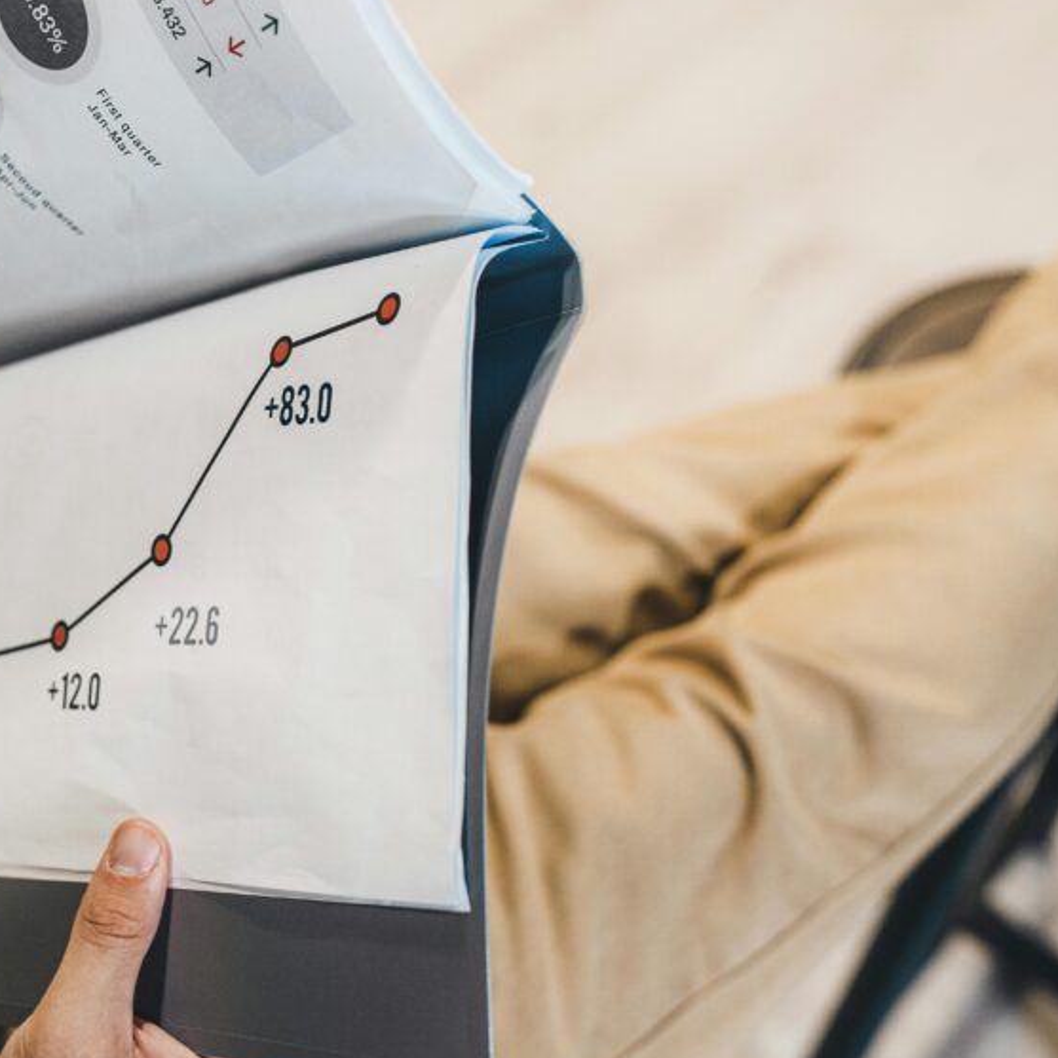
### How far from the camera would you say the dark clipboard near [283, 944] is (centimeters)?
The camera sees the dark clipboard near [283, 944] at a depth of 58.0 cm.

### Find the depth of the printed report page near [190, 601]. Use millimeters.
Seen from the camera, the printed report page near [190, 601] lies at a depth of 589 mm.

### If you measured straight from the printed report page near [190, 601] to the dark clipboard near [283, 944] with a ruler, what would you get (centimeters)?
The dark clipboard near [283, 944] lies at a distance from the printed report page near [190, 601] of about 11.4 cm.

